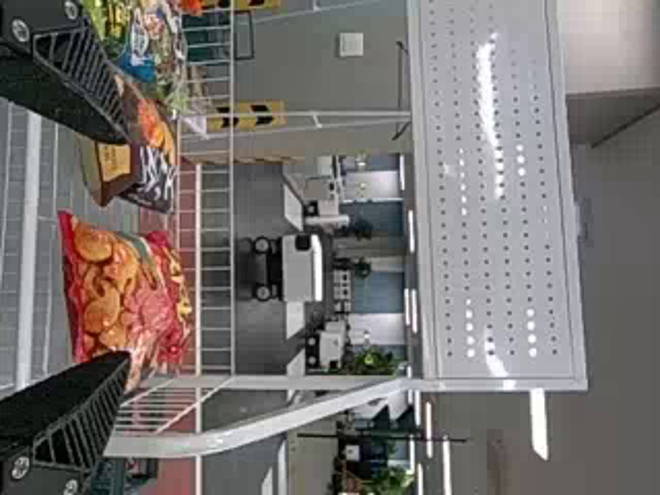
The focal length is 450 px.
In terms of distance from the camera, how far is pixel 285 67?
2379 millimetres

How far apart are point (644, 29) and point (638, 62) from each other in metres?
0.169

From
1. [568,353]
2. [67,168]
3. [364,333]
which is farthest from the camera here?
[364,333]

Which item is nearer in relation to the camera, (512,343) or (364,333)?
(512,343)

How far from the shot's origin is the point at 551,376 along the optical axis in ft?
1.714

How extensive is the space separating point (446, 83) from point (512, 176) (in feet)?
0.478

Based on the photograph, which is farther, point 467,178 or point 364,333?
point 364,333

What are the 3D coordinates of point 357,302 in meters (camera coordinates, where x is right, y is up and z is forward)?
(0.461, -0.945, 7.810)

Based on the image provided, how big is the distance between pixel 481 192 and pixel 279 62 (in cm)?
208.9

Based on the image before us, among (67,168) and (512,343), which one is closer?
(67,168)

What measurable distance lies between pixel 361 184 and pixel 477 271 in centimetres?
656.7

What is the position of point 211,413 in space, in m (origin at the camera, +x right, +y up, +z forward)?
(-0.880, -1.225, 3.253)

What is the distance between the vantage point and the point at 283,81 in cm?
238.5

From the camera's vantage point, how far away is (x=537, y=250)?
1.803ft

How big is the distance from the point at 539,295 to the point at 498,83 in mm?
272

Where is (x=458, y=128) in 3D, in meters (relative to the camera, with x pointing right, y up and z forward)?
(0.162, 0.150, 0.576)

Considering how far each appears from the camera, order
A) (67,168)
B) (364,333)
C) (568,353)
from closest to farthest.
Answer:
(67,168) < (568,353) < (364,333)

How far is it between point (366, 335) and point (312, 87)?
5899 mm

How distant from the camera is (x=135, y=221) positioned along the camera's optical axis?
471 mm

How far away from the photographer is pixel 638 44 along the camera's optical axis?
2207mm

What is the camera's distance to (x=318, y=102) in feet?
7.784

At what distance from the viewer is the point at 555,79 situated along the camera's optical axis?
1.907 feet

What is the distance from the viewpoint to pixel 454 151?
57.2 cm
